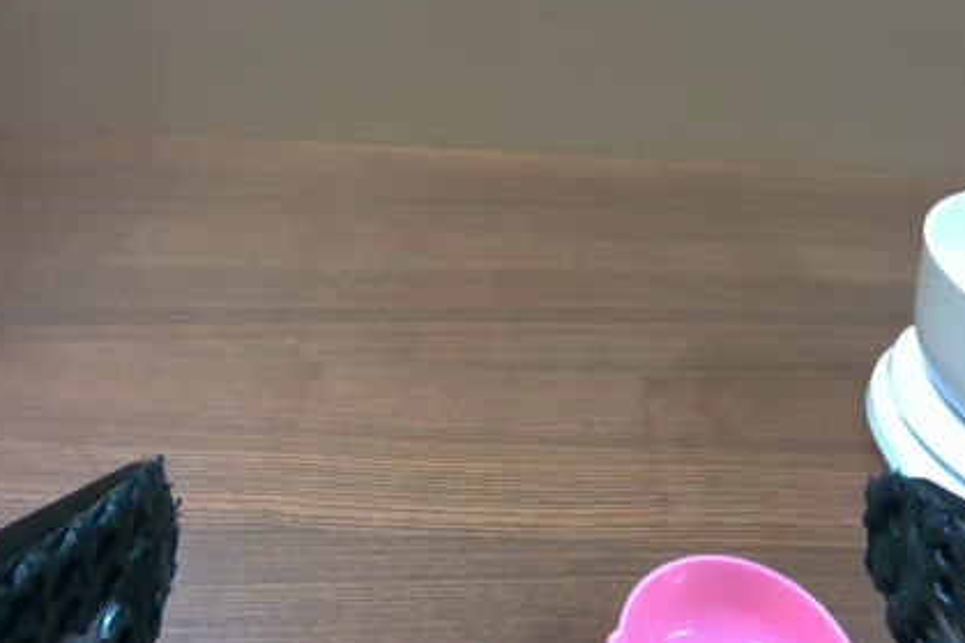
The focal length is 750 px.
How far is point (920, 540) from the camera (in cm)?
8.8
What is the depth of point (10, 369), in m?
0.356
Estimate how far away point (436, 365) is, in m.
0.381
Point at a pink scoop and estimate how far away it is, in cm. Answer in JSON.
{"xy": [715, 607], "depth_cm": 25.4}
